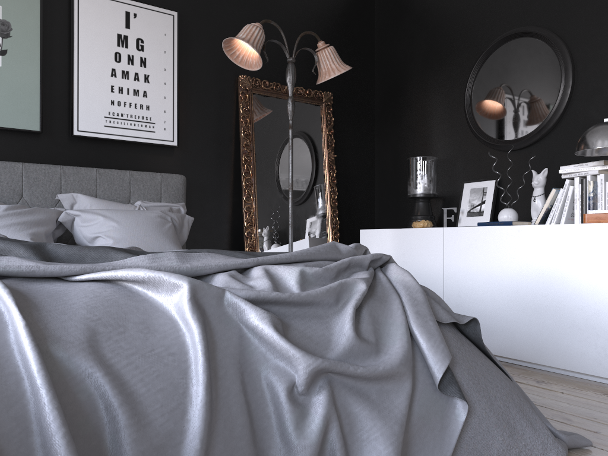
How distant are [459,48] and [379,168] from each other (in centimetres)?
135

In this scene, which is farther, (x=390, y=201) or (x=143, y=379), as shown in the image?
(x=390, y=201)

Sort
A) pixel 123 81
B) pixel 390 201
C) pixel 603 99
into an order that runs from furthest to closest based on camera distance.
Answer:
pixel 390 201 → pixel 123 81 → pixel 603 99

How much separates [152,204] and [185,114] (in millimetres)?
849

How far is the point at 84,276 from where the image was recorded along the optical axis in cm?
148

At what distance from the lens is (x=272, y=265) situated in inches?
70.5

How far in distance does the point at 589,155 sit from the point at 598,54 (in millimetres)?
893

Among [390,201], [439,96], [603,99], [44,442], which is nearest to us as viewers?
[44,442]

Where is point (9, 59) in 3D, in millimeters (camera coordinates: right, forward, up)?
(-1945, 3481, 1186)

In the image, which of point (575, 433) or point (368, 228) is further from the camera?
point (368, 228)

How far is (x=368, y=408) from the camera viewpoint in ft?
4.85

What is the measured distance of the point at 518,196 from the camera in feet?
12.2

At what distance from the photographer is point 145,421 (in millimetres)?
1178

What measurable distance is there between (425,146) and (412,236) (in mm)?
1157

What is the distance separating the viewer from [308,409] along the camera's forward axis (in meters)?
1.41

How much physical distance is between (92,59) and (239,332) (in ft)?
10.1

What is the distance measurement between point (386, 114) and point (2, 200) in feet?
11.4

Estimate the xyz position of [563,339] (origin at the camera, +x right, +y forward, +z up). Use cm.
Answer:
(150, 305, -59)

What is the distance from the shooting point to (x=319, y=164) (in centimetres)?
486

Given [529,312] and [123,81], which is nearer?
[529,312]

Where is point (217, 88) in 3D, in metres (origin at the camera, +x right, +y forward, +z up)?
(-0.72, 4.37, 1.25)

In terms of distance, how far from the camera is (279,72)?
15.5ft

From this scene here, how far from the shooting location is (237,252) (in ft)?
7.26
